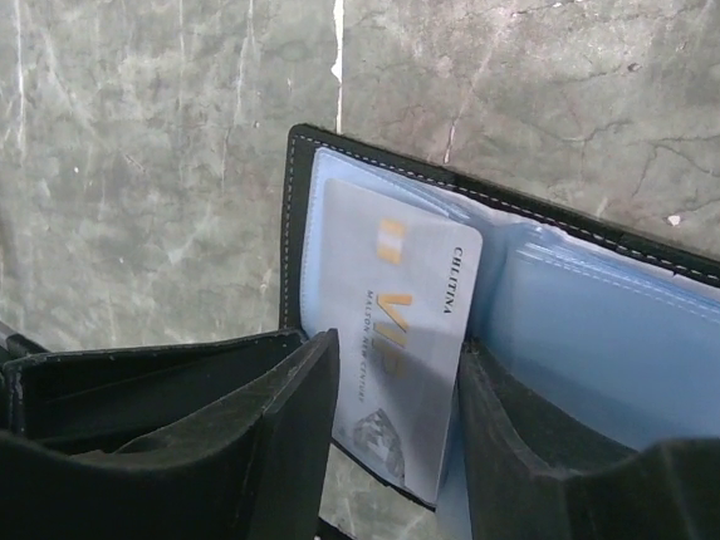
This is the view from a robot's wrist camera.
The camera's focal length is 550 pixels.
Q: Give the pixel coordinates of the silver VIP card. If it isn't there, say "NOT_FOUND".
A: (392,280)
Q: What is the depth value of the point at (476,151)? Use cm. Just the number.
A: 13.4
